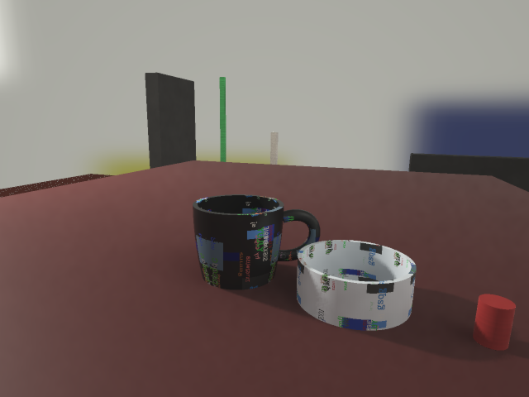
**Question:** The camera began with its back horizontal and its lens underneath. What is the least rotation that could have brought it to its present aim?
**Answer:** About 78°

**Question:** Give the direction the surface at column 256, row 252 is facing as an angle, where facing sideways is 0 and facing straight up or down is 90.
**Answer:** About 6°

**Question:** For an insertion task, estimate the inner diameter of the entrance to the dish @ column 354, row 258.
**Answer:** About 7.6 centimetres

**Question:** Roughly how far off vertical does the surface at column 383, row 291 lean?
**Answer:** About 0°

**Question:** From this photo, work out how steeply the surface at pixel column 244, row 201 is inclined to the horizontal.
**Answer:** About 89°

